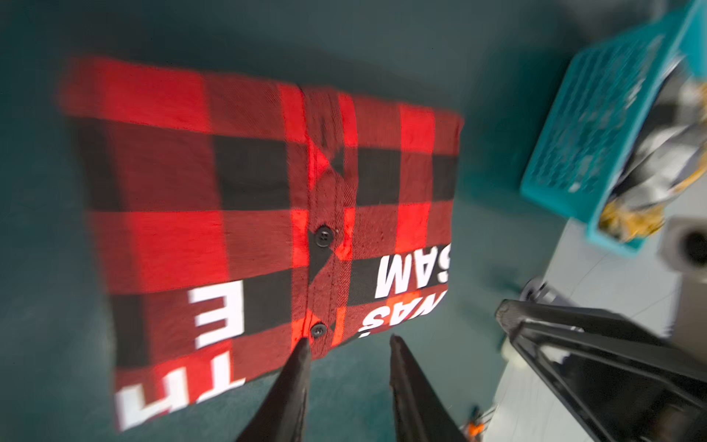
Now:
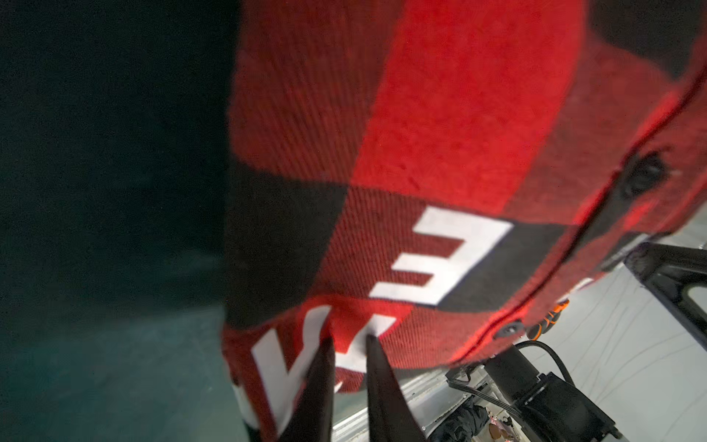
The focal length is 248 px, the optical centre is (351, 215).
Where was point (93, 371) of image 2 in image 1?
out of view
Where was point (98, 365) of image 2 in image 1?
out of view
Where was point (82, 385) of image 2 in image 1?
out of view
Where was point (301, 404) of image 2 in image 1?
on the gripper
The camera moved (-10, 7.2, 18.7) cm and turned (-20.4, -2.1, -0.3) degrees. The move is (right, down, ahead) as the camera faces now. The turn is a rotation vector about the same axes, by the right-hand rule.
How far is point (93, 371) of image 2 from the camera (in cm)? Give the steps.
Match in image 1: out of view, so can't triangulate
Depth by eye ≈ 7.4 cm
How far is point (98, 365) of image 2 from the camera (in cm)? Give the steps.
Match in image 1: out of view, so can't triangulate
Depth by eye ≈ 7.4 cm
